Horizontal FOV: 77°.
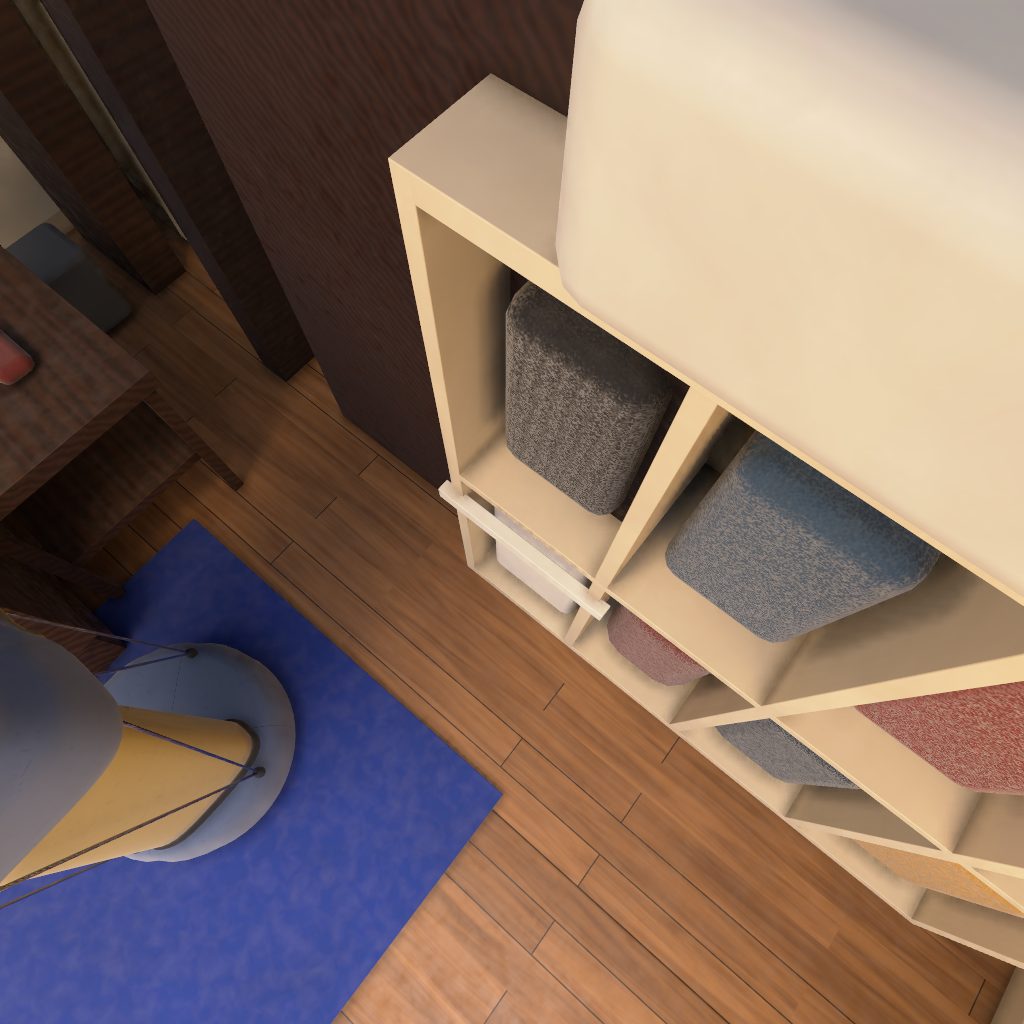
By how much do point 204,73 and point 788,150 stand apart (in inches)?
44.29

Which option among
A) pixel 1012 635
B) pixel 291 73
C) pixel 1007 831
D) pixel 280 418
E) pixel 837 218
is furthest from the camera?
pixel 280 418

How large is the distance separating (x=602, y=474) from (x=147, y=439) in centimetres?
152.9

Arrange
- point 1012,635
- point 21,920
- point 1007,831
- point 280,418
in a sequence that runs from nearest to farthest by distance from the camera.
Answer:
point 1012,635 < point 1007,831 < point 21,920 < point 280,418

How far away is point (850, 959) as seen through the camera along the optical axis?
1682 mm

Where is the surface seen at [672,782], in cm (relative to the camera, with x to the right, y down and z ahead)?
(45.7, 77.0, 183.0)

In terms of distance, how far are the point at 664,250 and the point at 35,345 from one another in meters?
1.71

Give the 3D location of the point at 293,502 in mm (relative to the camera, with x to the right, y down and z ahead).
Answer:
(-721, -31, 2123)

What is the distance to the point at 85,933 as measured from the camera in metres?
1.67

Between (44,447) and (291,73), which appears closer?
(291,73)

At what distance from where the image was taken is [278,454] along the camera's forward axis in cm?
218.4

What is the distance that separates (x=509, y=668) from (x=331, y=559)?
2.176 ft

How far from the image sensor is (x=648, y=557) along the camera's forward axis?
4.001ft

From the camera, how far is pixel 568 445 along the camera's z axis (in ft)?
3.31

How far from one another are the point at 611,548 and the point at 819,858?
1350 millimetres

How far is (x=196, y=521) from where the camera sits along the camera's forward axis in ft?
6.82

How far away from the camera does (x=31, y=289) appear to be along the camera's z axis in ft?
5.29

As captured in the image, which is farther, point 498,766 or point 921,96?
point 498,766

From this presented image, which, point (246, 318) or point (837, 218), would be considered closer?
point (837, 218)

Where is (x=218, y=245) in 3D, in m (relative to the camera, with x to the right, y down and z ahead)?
(-0.777, -0.706, 1.703)

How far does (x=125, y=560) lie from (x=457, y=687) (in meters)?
1.14

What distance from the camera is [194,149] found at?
4.884 ft

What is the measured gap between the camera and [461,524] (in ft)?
5.20
